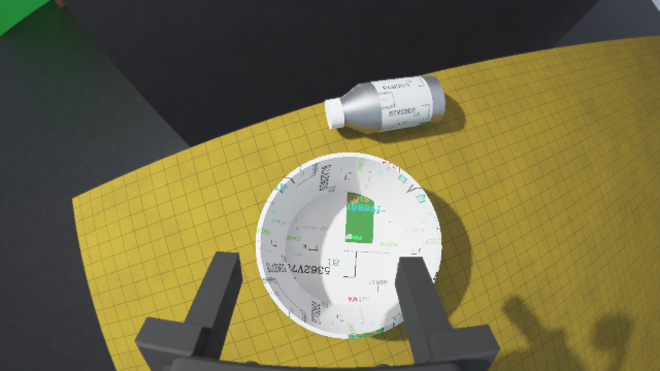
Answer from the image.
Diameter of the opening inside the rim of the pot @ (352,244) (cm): 15
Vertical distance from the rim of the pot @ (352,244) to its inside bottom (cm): 7
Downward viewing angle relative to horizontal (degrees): 76
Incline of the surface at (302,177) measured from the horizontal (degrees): 80
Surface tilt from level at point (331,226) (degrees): 0
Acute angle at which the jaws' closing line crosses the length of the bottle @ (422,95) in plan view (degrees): 14
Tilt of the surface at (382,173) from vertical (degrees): 11
